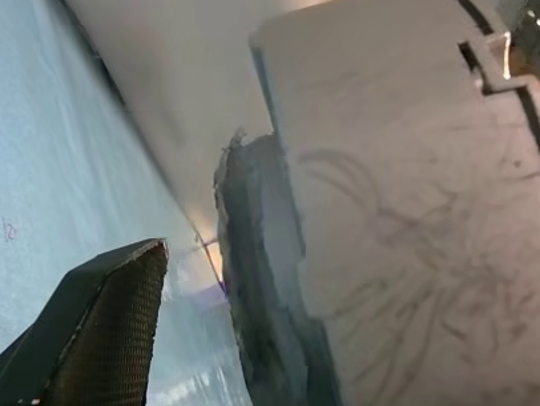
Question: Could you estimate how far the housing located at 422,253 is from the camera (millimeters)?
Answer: around 62 millimeters

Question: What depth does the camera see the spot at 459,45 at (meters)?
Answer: around 0.068 meters

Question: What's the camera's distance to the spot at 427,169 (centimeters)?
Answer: around 6.3 centimeters

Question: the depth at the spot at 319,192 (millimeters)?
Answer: around 64 millimeters

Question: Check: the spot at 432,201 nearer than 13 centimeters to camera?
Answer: yes

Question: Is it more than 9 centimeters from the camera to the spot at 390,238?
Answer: no

